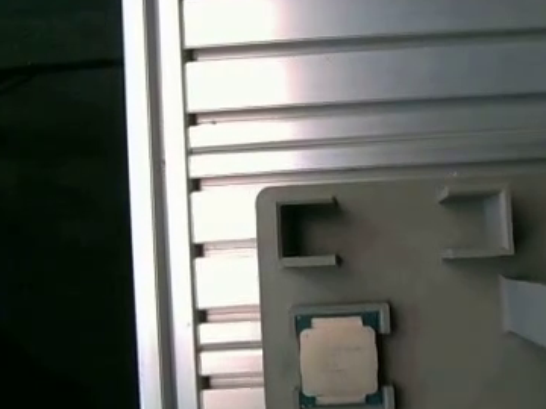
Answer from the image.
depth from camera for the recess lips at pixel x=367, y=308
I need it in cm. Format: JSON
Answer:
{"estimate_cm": 33.7}
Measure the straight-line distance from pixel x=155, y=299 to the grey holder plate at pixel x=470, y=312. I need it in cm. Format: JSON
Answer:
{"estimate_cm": 18.8}
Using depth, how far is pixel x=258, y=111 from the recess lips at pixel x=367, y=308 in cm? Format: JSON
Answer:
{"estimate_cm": 13.6}
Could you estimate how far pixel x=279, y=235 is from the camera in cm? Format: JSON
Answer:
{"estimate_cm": 32.0}
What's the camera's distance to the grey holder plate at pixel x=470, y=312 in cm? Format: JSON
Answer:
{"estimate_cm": 33.9}
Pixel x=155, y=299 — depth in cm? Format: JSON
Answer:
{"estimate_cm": 37.1}
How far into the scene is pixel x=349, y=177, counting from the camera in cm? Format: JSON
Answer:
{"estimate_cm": 36.2}
